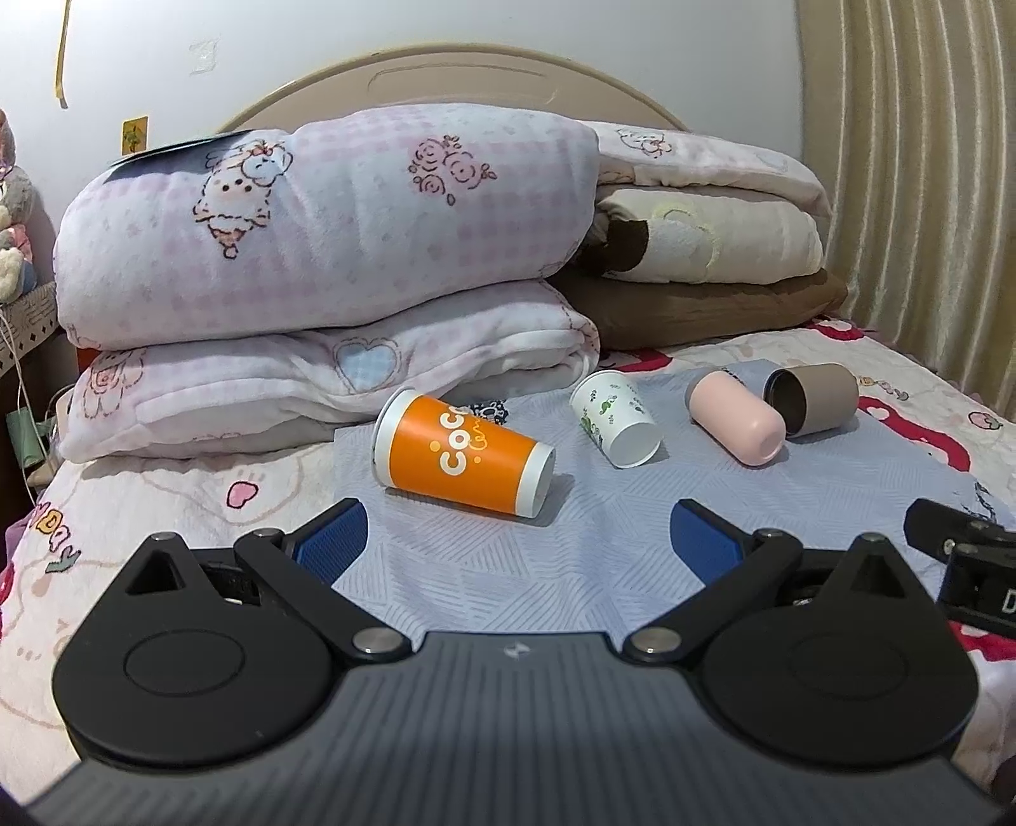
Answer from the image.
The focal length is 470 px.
(1) Suppose the photo fades out column by column, beginning on the right. Is the pink cup at (731, 414) gone before the middle of the picture?
Solution: yes
(2) If this photo were mirrored left-to-right, would the pink cup at (731, 414) then appear to the left of the orange paper cup at (432, 448)?
Solution: yes
(3) If a strip of tape covers one side edge of the picture far enough to hide the orange paper cup at (432, 448) but not the small white printed cup at (608, 405), which edge is it on: right or left?
Solution: left
